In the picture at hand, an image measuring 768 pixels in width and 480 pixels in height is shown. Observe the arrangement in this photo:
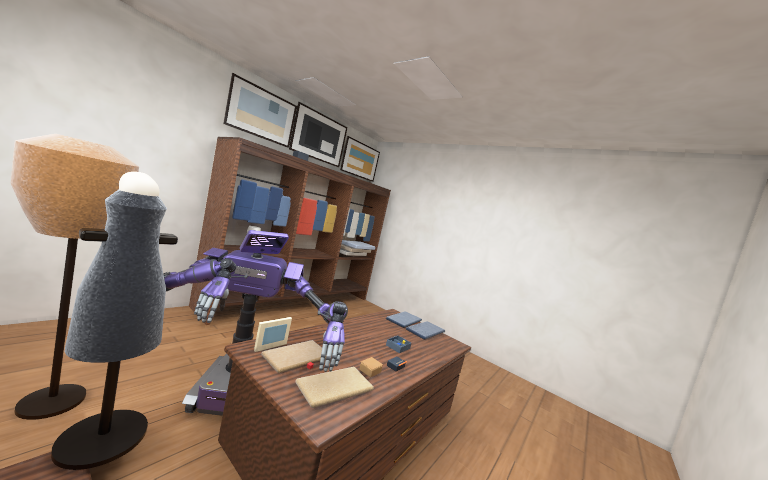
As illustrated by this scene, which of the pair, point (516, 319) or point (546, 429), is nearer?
point (546, 429)

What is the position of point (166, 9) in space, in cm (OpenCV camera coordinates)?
(-227.5, -241.1, 296.2)

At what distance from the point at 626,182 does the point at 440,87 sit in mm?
2822

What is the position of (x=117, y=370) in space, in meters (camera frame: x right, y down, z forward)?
(-1.676, 0.821, 1.782)

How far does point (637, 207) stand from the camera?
370.1cm

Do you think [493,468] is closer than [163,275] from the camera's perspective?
No

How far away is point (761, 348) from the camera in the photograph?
7.589ft

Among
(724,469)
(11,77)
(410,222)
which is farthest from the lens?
(410,222)

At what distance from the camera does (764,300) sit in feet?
8.100

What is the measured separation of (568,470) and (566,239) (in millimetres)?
2793

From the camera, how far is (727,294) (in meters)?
3.171

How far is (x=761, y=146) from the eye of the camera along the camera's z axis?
9.622 ft

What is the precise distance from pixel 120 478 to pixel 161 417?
1.685 feet

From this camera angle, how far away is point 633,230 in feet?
12.174

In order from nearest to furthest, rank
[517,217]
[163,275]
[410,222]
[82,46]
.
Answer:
[163,275] < [82,46] < [517,217] < [410,222]

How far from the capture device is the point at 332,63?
3294mm

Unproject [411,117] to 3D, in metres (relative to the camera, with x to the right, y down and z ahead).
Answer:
(0.432, -1.924, 4.449)

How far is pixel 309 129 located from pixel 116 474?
4575 mm

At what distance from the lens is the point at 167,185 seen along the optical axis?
3684 millimetres

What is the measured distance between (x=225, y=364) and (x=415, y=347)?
1800 mm

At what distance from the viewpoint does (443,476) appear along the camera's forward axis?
2341mm

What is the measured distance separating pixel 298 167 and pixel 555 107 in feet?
10.977

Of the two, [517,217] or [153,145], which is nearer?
[153,145]
